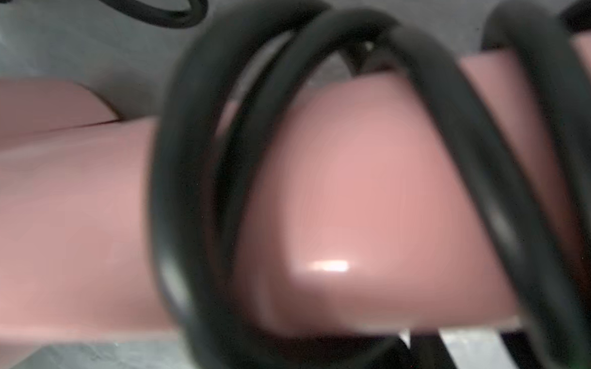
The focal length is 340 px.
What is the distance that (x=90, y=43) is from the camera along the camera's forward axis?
0.132 meters

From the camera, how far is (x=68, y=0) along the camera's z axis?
0.428ft

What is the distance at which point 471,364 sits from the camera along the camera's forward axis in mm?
107

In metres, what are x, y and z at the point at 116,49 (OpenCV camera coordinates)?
(-0.063, -0.046, 0.128)

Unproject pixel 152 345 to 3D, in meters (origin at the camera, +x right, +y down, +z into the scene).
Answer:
(-0.061, 0.065, 0.174)

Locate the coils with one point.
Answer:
(455,154)

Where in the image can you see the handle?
(353, 181)

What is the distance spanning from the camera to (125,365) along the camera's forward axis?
0.617ft

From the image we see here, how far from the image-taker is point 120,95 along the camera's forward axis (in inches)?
5.26

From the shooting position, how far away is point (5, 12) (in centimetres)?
14.7

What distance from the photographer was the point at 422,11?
0.079 metres

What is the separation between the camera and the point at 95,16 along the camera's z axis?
12.7 cm
